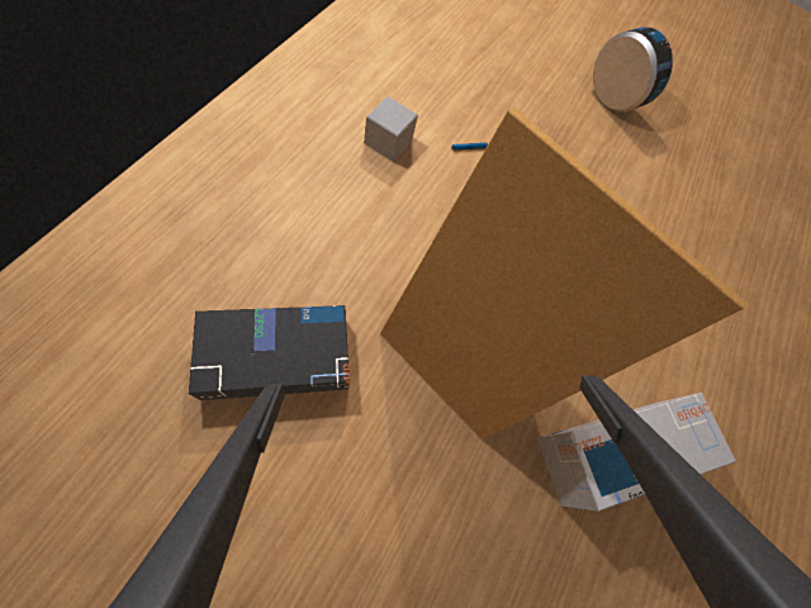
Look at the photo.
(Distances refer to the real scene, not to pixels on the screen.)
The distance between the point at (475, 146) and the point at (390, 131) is 107 mm.
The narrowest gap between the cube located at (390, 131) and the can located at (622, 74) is 259 mm.
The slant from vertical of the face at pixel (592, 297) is 12°.
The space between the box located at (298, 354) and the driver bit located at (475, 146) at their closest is 230 mm.
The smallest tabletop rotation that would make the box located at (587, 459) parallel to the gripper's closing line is 14°.
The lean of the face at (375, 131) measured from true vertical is 1°.
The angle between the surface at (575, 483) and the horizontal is 90°.
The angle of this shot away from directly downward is 24°.
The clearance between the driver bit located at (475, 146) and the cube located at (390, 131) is 44 mm.
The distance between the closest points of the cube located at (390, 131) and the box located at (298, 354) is 183 mm.
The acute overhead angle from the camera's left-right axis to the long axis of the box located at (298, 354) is 6°.
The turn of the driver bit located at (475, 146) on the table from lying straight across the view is 12°.
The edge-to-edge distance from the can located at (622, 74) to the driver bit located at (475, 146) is 182 mm.
